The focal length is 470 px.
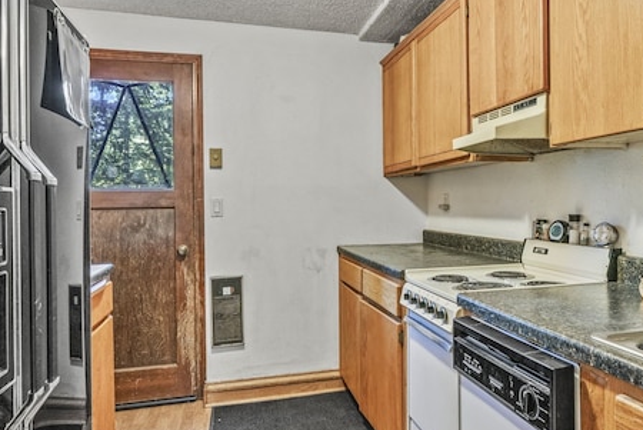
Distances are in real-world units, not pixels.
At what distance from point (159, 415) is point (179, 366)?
0.29 meters

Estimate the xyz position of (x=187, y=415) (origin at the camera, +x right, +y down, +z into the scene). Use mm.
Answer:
(-751, 1143, 2711)

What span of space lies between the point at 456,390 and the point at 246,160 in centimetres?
199

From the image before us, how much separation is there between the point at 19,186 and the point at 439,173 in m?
2.40

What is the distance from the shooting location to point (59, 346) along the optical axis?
1.23 m

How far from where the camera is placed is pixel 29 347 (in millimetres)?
1071

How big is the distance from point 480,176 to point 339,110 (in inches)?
41.7

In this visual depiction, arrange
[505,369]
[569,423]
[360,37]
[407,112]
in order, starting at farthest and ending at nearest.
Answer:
[360,37] > [407,112] > [505,369] > [569,423]

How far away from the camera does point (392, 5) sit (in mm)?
2565

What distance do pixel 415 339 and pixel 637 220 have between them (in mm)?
881

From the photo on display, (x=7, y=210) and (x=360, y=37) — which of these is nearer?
(x=7, y=210)

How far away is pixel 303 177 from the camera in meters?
3.02

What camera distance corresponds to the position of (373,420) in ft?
7.34

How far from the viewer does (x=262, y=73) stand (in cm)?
299

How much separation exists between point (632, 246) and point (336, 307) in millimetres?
1893

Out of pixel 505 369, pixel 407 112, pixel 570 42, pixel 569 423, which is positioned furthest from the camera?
pixel 407 112

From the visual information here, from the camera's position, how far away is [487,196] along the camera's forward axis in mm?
2404

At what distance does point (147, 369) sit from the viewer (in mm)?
2878

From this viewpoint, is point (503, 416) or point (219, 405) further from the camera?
point (219, 405)

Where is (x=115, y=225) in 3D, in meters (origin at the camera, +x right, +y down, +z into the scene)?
(-1.19, 0.06, 2.86)

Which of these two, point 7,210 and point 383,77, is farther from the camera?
point 383,77

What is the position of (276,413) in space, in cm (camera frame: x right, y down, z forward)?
(-25, 113, 264)

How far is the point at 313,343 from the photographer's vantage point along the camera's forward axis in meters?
3.01
